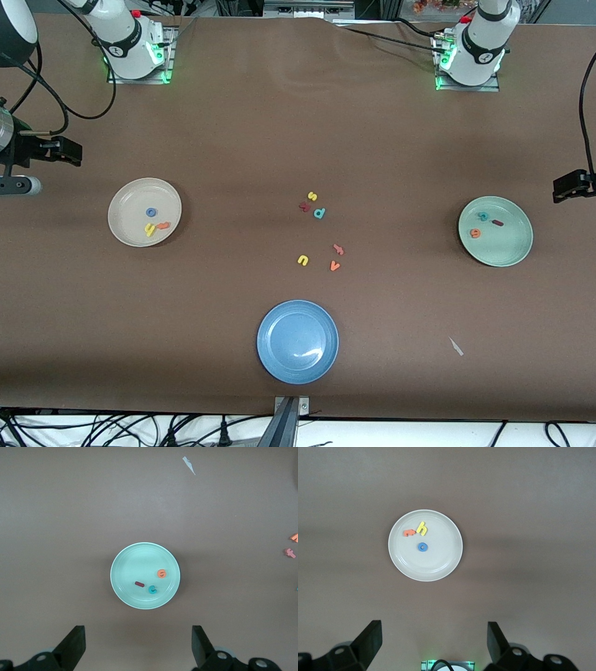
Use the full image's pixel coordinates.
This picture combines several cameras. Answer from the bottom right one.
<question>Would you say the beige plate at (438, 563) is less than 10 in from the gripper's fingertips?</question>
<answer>no</answer>
